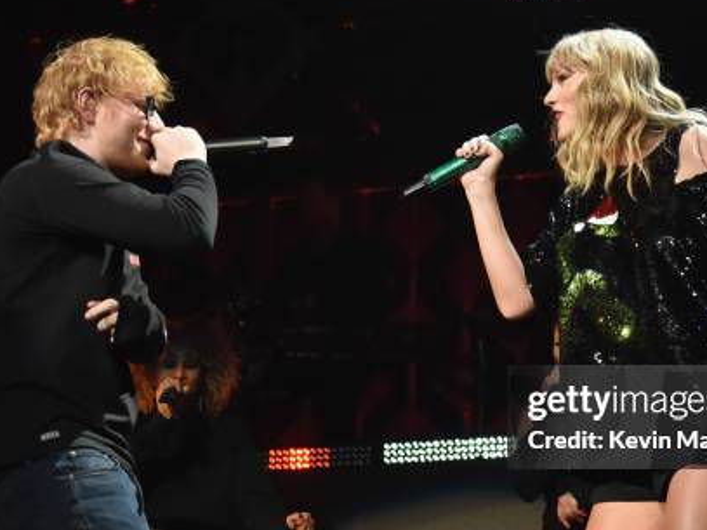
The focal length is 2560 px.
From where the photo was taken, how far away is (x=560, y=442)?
512 centimetres

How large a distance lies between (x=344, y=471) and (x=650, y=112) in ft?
12.4

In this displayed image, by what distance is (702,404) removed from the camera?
4.62m

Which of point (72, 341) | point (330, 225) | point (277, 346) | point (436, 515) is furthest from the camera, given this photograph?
point (330, 225)

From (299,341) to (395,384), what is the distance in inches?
151

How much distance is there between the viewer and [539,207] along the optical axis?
15.4 meters

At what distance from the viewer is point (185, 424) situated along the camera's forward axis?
8.67 meters

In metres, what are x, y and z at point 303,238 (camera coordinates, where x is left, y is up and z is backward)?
(0.28, 0.14, -14.12)

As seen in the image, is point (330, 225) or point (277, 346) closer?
point (277, 346)

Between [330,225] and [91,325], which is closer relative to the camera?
[91,325]

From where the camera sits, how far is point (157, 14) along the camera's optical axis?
12096 mm

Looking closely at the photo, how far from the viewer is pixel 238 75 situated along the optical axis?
1207 centimetres

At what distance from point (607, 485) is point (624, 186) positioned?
1.94 ft

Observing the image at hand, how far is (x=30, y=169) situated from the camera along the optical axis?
4419mm

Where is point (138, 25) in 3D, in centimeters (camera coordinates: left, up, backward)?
(102, 113, -1213)

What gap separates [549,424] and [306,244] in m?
8.54

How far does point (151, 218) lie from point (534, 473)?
3.32 m

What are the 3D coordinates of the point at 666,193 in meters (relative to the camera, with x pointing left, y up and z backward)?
(-0.59, 0.14, -4.83)

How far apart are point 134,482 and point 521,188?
11149 mm

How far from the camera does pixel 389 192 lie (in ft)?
55.8

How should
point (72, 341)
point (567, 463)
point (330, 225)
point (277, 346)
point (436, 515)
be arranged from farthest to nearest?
point (330, 225) → point (277, 346) → point (436, 515) → point (567, 463) → point (72, 341)

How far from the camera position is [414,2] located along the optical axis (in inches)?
451
